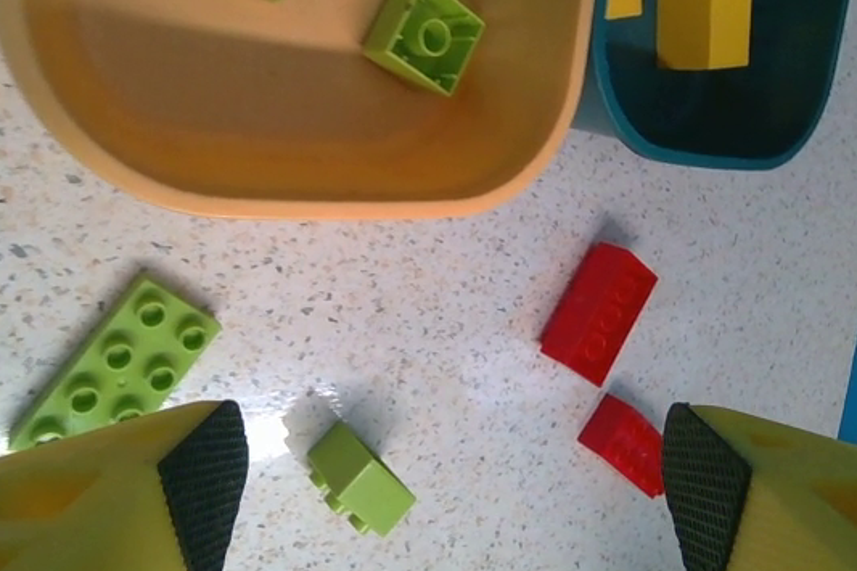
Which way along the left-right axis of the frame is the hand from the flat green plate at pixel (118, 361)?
right
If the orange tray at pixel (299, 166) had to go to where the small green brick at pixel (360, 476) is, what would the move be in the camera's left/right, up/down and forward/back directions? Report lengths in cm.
right: 1.8 centimetres, down: 11.4 centimetres, forward: 2.1 centimetres
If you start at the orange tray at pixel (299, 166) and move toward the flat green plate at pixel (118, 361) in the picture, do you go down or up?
down
